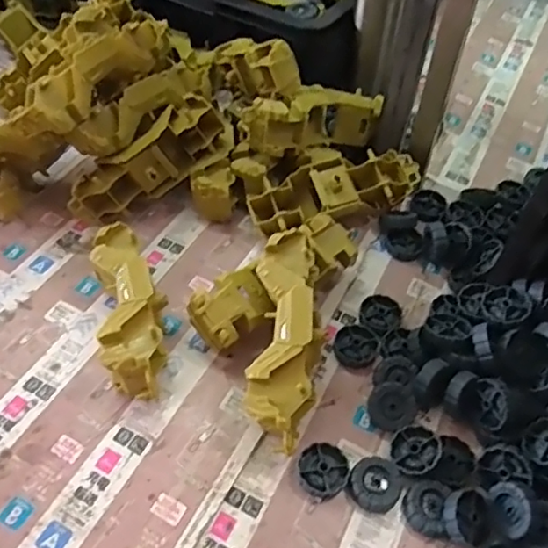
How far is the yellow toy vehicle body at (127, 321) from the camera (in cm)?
49.2
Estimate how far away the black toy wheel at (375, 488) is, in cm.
42.5
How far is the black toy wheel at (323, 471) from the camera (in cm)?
42.7
